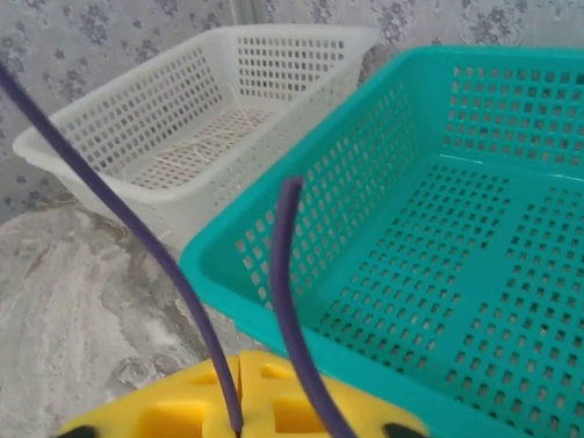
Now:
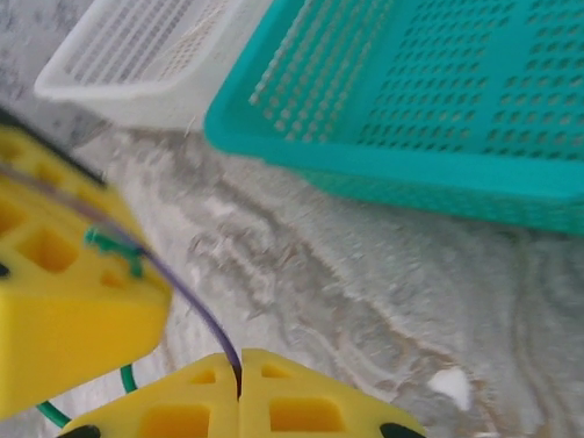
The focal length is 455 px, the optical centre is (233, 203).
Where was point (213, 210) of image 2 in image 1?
[153, 336]
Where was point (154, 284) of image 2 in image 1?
moved
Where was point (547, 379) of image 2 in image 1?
out of view
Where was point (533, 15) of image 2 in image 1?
[511, 249]
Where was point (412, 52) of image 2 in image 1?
[395, 243]
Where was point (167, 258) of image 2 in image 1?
[85, 373]
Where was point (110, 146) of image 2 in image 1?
[67, 224]
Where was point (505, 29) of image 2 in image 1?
[485, 253]
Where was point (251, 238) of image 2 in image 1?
hidden
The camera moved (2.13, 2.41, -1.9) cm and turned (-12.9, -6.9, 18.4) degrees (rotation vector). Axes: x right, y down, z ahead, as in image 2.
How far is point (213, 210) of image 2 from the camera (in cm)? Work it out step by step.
In image 1: (153, 336)
Lens distortion: small
With the camera's turn undone = (153, 336) rotated by (12.9, 6.9, -18.4) degrees = (238, 240)
Disparity in y = 240 - 210 = 30 px
Pixels from centre = 240 - 203 = 37 px
Depth = (focal length × move down - pixels from centre × move ahead) / disparity = (455 × 2.41 - 37 × (-1.9)) / 30 = (1096.55 - (-70.3)) / 30 = 1166.85 / 30 = 38.9 cm
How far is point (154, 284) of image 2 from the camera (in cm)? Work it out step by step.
In image 1: it moved, so can't triangulate
Depth by eye ≈ 10.1 cm
